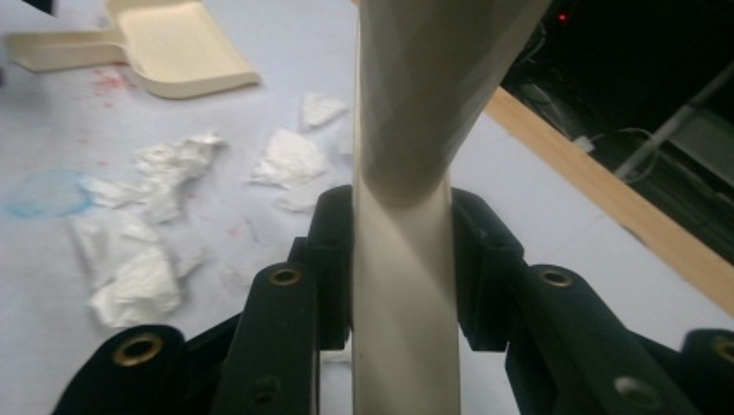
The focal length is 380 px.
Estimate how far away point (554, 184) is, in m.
0.365
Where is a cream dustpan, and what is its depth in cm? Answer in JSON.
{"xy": [163, 37], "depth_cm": 38.7}
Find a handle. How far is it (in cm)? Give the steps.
Pixel: (70, 49)
Opposite edges: (66, 34), (67, 68)
Size in pixels = √((67 - 66)² + (68 - 34)²) = 34 px
Physical size ≈ 3.0 cm
Distance = focal length · physical size / size in pixels = 380 · 3.0 / 34 = 33.5 cm
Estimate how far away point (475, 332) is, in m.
0.082
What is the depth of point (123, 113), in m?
0.310
